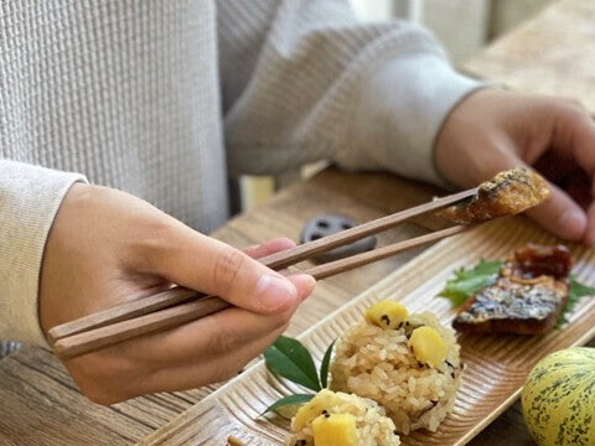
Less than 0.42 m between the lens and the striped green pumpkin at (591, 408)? no
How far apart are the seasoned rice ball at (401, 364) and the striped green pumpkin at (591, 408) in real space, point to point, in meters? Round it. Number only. 0.10
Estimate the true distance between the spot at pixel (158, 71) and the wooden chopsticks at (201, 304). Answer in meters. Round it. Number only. 0.23
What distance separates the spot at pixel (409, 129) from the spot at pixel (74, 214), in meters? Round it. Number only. 0.29
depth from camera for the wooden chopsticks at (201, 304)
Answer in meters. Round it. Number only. 0.73
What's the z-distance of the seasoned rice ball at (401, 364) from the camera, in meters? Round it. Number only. 0.79
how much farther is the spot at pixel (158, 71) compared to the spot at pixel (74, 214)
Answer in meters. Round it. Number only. 0.16
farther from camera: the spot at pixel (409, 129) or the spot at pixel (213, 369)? spot at pixel (409, 129)
